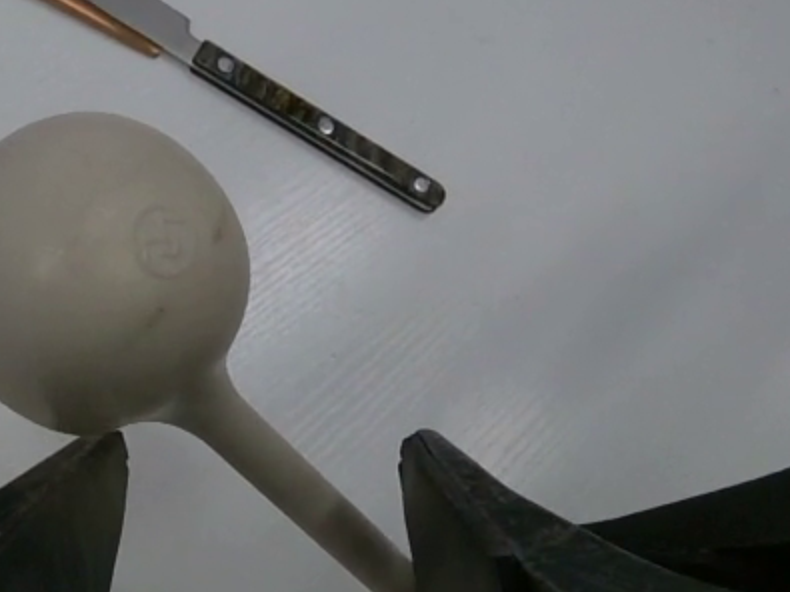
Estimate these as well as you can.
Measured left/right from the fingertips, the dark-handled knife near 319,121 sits 17 mm right.
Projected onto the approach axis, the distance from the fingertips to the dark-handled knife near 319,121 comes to 189 mm.
